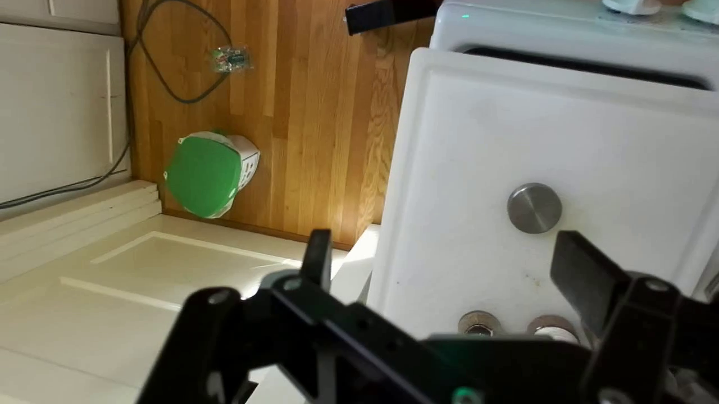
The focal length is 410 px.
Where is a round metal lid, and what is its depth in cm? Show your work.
Position in the image: (535, 208)
Edges: (534, 182), (534, 234)
Span in the image = 234 − 182 = 52 px
Real span ≈ 4.6 cm
Depth = focal length × real span / span in the image = 410 × 4.6 / 52 = 36.3 cm
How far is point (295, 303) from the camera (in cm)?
10.7
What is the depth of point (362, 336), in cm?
8.7
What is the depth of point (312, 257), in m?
0.132
